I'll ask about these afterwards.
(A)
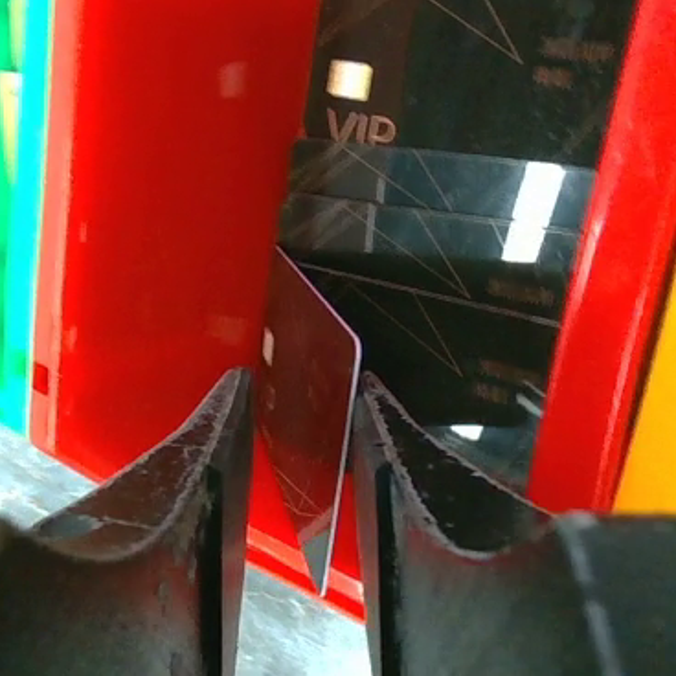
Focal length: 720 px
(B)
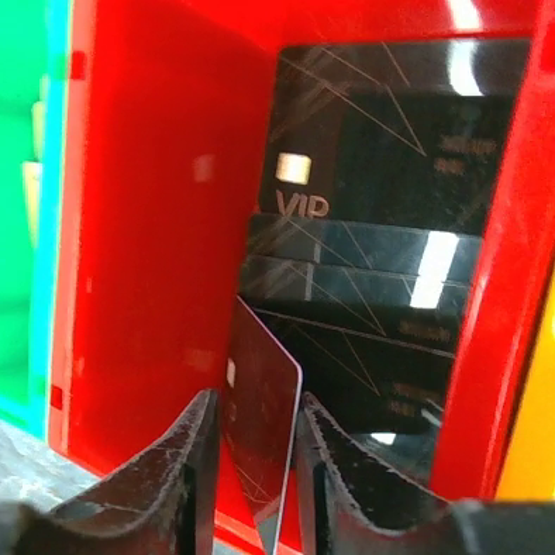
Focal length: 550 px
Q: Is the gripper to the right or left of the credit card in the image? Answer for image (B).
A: left
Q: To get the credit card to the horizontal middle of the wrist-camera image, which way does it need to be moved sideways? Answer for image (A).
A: left
